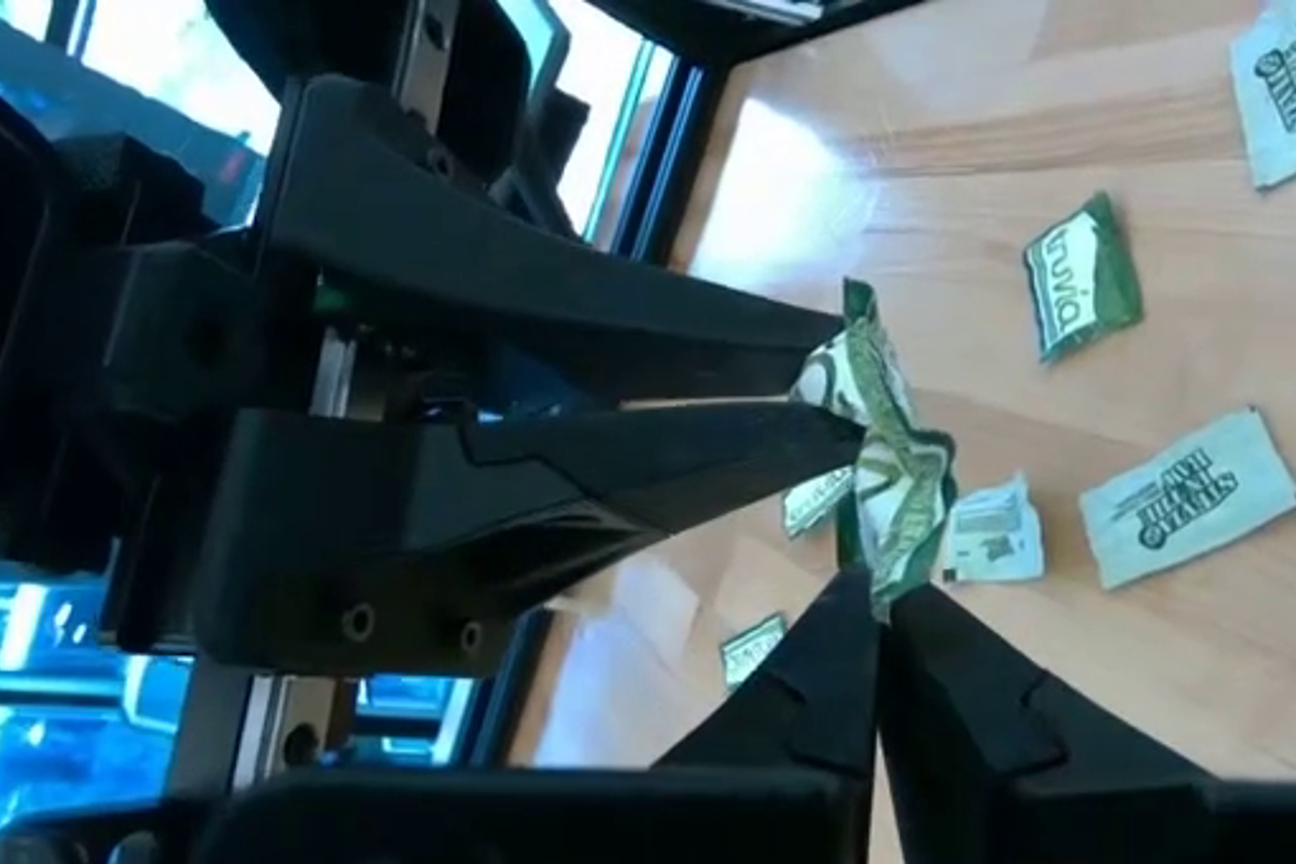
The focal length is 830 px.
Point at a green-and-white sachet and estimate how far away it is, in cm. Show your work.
Position in the image: (1200, 496)
Edges: (1092, 547), (1276, 455)
Apparent size = sqrt((1276 - 1092)^2 + (547 - 455)^2) = 206 px
Actual size ≈ 5.9 cm
Depth = focal length * actual size / apparent size = 830 * 5.9 / 206 = 23.8 cm
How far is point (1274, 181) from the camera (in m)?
0.240
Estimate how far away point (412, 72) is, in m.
0.149
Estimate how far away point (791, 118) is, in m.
0.500
